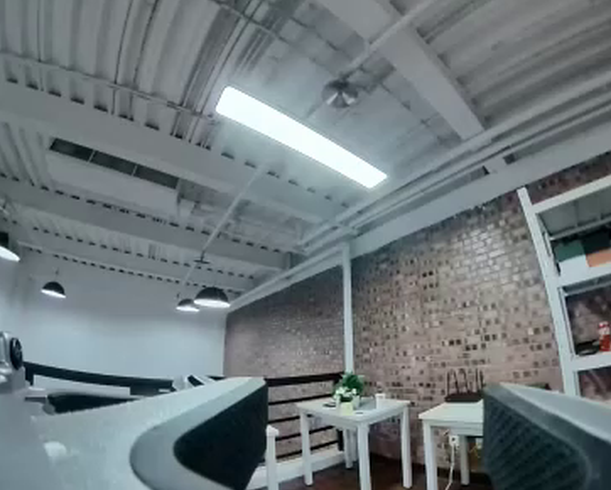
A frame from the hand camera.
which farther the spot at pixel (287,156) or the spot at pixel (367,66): The spot at pixel (287,156).
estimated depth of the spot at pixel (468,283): 182 cm.
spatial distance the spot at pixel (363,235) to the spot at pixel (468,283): 151 cm.
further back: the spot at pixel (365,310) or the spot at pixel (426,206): The spot at pixel (365,310).
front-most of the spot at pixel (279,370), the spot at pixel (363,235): The spot at pixel (363,235).
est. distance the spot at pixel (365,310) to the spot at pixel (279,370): 220 cm.
